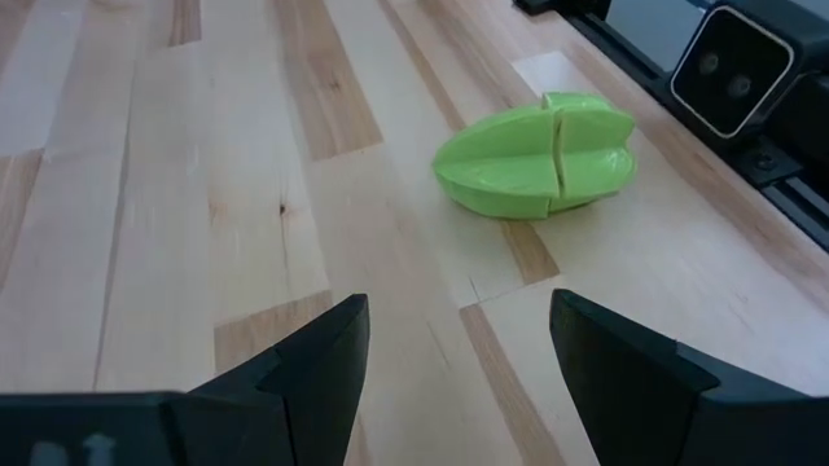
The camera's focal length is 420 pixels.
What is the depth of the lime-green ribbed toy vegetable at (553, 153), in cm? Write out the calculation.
True size ≈ 7.6 cm
Edge pixels: (448, 195), (632, 122)
Size in pixels = √((632 − 448)² + (195 − 122)²) = 198 px
Depth = focal length × true size / size in pixels = 420 × 7.6 / 198 = 16.1 cm
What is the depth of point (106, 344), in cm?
16.2
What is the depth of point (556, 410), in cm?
14.0
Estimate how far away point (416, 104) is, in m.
0.236
